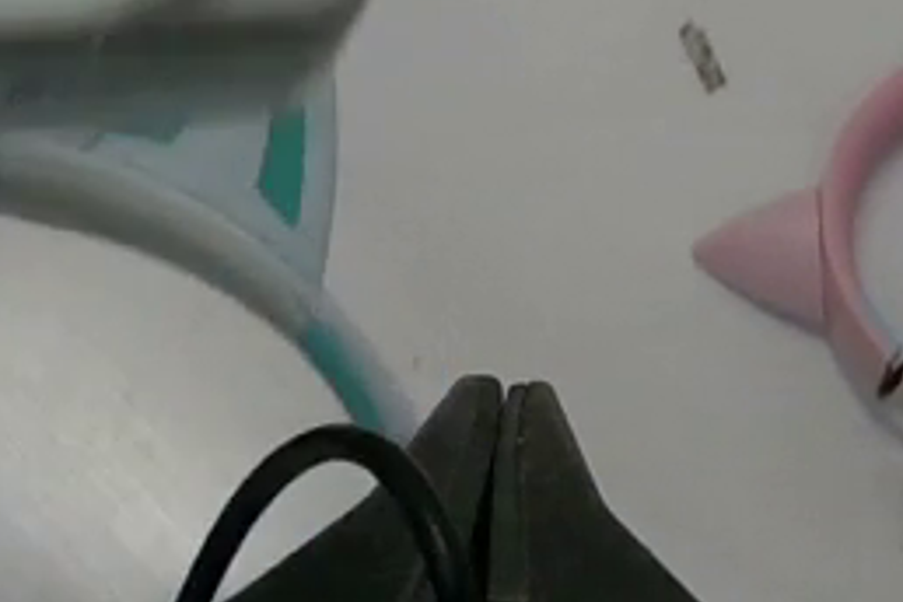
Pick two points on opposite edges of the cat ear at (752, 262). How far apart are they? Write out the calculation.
Physical size ≈ 4.2 cm
Endpoints: (698, 265), (821, 260)
Size in the image = √((821 - 698)² + (265 - 260)²) = 123 px
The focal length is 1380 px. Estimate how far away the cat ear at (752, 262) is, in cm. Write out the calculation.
Depth = focal length · physical size / size in the image = 1380 · 4.2 / 123 = 47.1 cm
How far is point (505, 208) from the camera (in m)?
0.480
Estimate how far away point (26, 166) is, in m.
0.233
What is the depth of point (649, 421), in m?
0.449
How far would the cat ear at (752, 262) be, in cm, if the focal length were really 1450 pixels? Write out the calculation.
Depth = focal length · physical size / size in the image = 1450 · 4.2 / 123 = 49.5 cm
